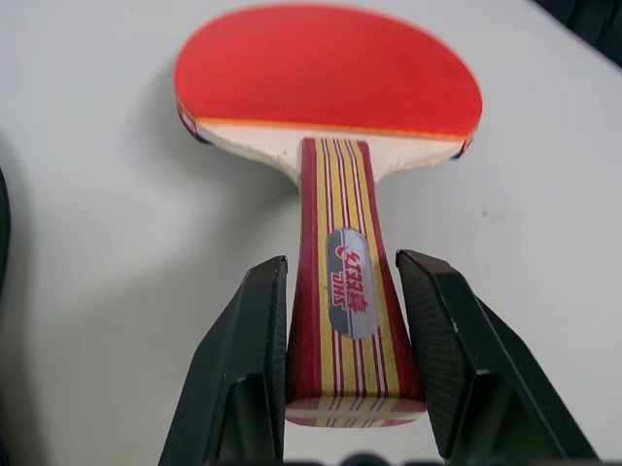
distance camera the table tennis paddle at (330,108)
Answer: 14.8 centimetres
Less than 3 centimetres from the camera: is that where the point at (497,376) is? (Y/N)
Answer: N
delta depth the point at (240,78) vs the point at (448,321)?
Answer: 8.5 centimetres
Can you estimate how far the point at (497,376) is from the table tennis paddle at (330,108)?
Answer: 11.5 centimetres
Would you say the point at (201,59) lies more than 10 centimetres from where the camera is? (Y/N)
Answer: Y
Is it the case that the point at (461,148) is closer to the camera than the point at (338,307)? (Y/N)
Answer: N
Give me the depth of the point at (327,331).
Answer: 8.2 centimetres
